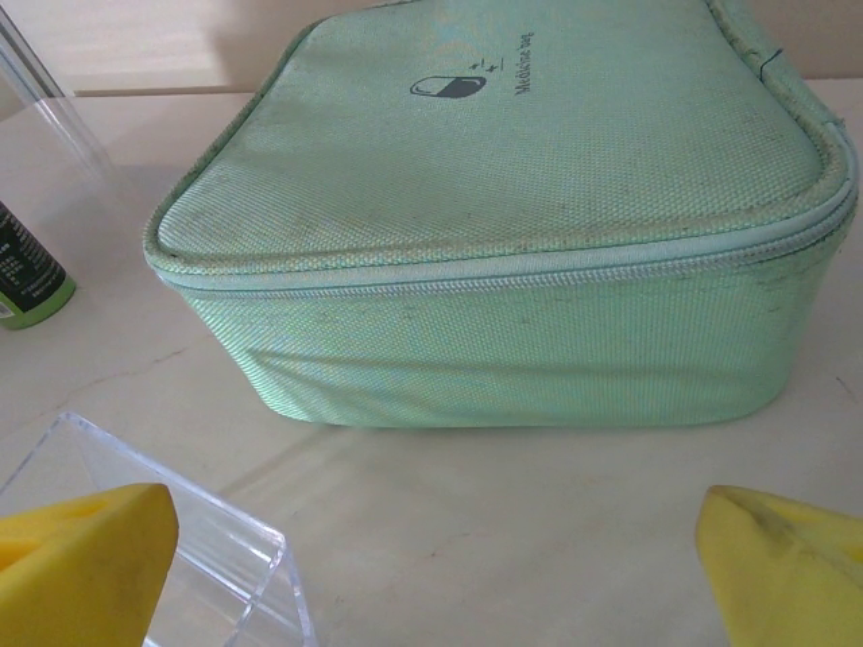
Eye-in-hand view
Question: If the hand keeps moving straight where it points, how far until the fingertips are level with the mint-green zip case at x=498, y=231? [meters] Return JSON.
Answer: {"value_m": 0.074}

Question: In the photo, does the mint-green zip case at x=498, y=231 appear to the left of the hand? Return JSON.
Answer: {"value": false}

